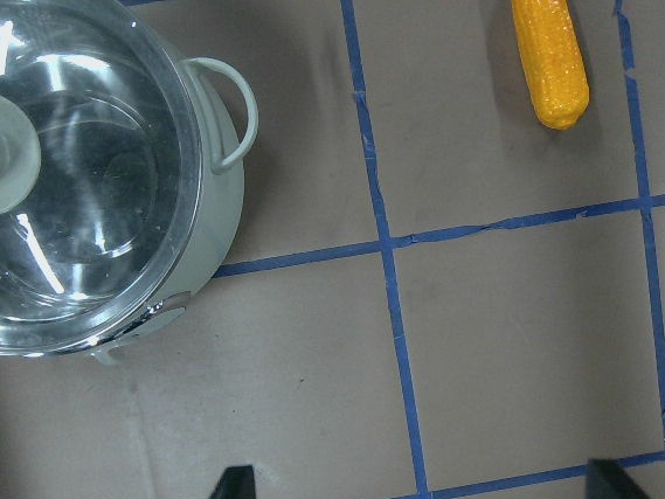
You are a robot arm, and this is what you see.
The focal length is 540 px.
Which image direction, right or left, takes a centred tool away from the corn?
left

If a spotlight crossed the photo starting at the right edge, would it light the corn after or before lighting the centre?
before

